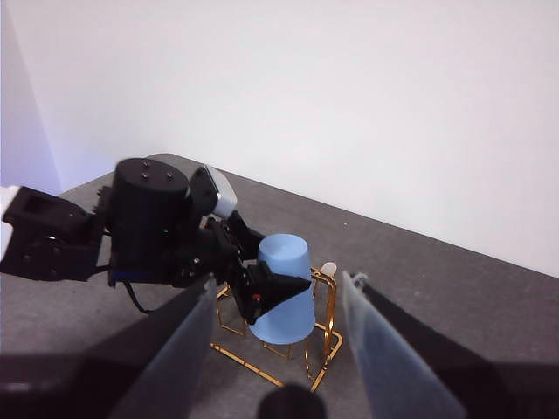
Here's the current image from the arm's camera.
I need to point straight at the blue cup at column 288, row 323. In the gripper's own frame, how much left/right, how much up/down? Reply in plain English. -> To line the gripper up with the blue cup at column 288, row 323 in its own frame, it should move 0.2 centimeters to the right and 20.1 centimeters down.
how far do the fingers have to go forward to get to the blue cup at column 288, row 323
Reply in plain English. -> The blue cup at column 288, row 323 lies ahead of the gripper tips, along the gripper axis, by 25.1 centimeters.
